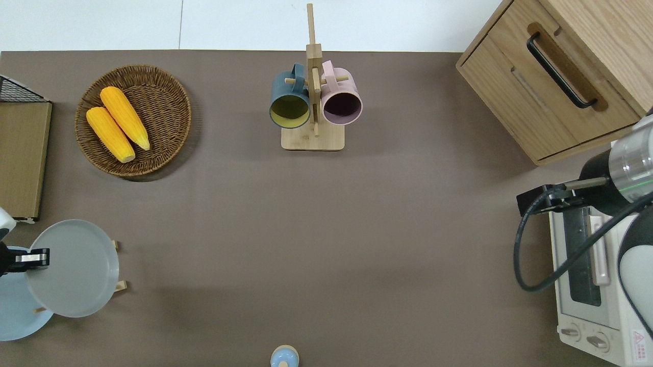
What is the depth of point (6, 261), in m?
0.502
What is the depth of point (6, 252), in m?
0.505
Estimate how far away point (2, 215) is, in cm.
45.3
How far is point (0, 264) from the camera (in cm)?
49.1
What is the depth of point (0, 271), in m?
0.494
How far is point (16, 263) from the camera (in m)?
0.519
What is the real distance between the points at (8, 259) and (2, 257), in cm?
1.5
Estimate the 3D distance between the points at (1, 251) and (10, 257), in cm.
2.0
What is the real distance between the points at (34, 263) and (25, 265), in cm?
3.7
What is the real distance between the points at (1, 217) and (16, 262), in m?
0.107
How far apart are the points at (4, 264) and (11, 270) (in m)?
0.047
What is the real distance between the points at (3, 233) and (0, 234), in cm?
0.3
